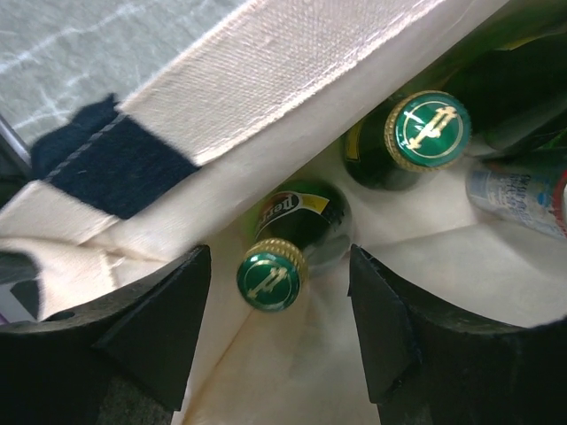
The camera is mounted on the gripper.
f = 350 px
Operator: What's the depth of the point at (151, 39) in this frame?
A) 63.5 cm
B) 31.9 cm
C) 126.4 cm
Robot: B
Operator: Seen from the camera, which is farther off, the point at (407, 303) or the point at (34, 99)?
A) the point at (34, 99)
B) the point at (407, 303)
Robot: A
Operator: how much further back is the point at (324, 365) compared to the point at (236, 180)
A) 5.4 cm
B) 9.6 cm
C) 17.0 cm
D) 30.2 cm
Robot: B
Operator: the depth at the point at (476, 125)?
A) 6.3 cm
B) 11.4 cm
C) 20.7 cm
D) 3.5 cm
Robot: C
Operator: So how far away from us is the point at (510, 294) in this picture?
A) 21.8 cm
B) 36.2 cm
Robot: A
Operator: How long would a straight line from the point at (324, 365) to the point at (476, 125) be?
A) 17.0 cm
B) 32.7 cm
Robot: A
